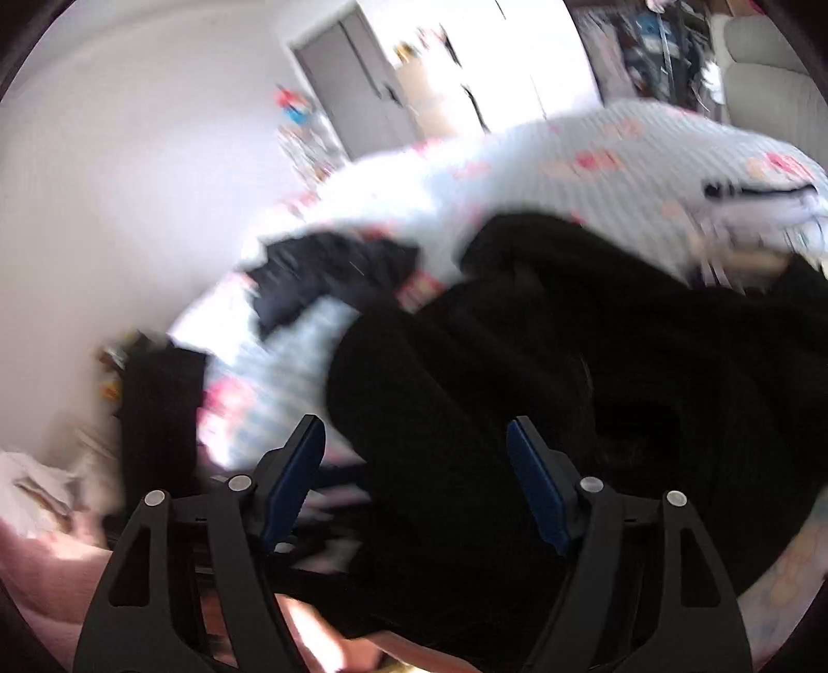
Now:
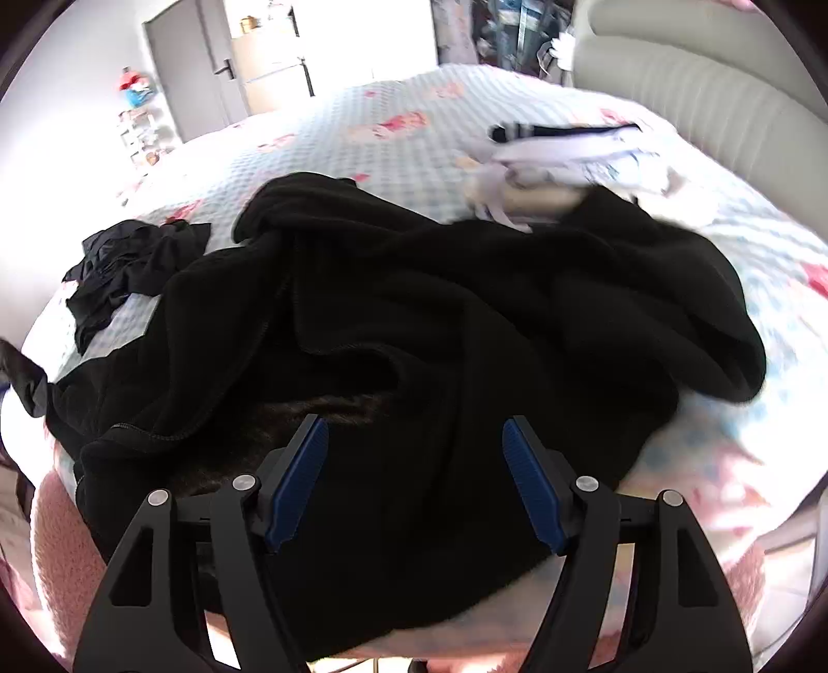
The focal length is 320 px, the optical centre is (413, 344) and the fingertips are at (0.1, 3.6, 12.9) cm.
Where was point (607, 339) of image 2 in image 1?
[821, 405]
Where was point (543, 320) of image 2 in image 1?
[773, 384]
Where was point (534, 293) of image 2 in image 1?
[764, 360]
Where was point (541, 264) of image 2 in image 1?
[769, 333]
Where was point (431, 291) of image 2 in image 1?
[696, 349]
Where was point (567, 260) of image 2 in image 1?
[792, 329]
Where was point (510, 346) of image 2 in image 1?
[759, 407]
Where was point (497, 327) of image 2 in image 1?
[751, 389]
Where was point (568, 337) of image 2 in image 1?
[791, 403]
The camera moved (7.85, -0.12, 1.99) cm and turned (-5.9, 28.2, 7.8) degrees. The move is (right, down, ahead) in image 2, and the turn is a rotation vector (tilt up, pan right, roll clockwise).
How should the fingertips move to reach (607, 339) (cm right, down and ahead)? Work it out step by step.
Same point in image 1: (821, 405)
Lens distortion: too large to triangulate
Depth: about 14.6 cm
Right of the camera: about 10.2 cm
Down from the camera: about -0.3 cm
From the fingertips = (right, down, depth) - fingertips = (10.2, -0.3, 14.6) - (0.1, 3.6, 12.9) = (10.1, -3.9, 1.7) cm
If I closed now, would that point be between the fingertips? no
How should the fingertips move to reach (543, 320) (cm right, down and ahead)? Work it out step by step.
Same point in image 1: (773, 384)
Lens distortion: too large to triangulate
Depth: about 18.7 cm
Right of the camera: about 8.1 cm
Down from the camera: about -1.5 cm
From the fingertips = (right, down, depth) - fingertips = (8.1, -1.5, 18.7) - (0.1, 3.6, 12.9) = (8.0, -5.1, 5.8) cm
If I closed now, would that point be between the fingertips? no
